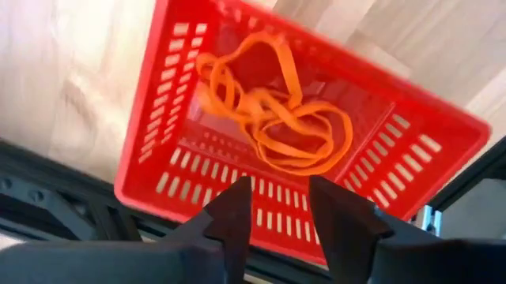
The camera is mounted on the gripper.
<question>Sideways distance, fingertips to the red basket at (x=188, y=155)?</question>
<answer>5.6 centimetres left</answer>
<question>What's the forward offset of the red basket from the fingertips along the tool axis?</question>
<answer>~6.8 centimetres</answer>
